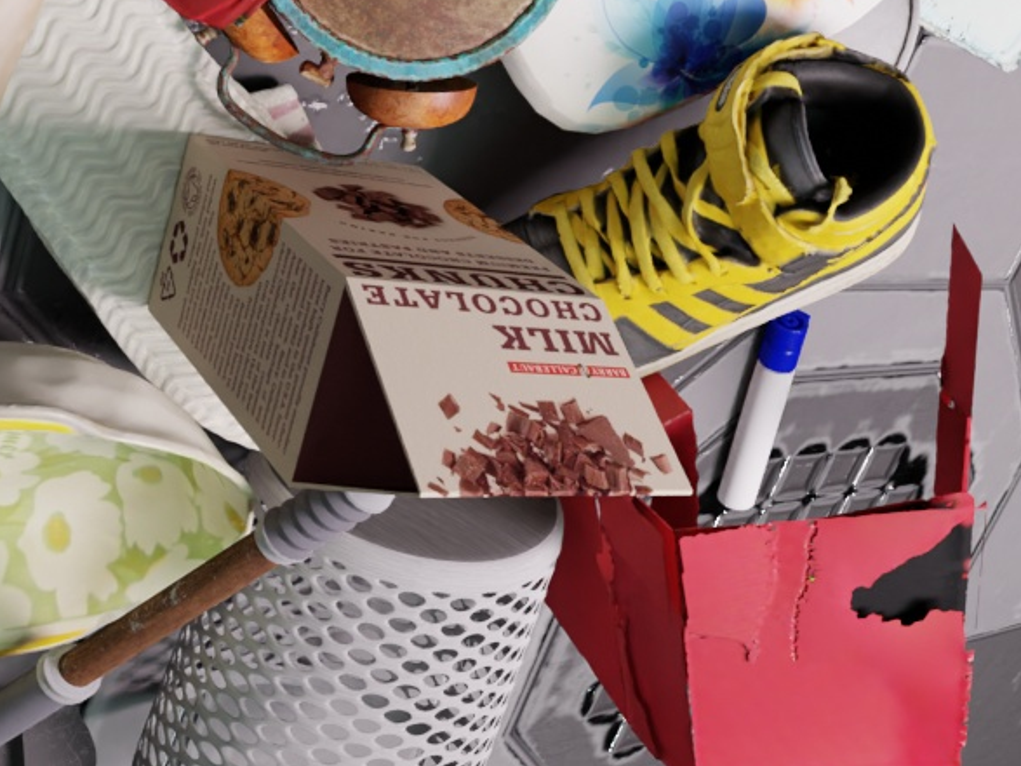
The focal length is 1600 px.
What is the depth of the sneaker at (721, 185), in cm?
66.8
